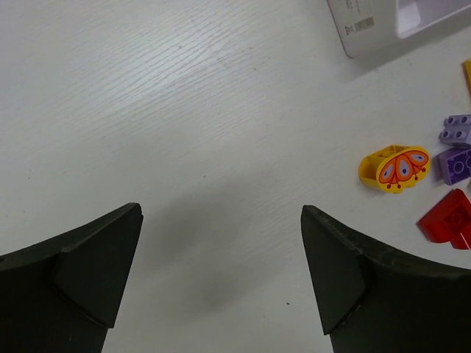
(1) Need the left-right offset of the purple brick at (455, 159) wrt the fingertips.
Solution: Something like 25.6 cm to the right.
(2) How far ahead of your fingertips is the purple brick at (455, 159), counting only the way the gripper faces?
Solution: Roughly 13.9 cm ahead of the tips.
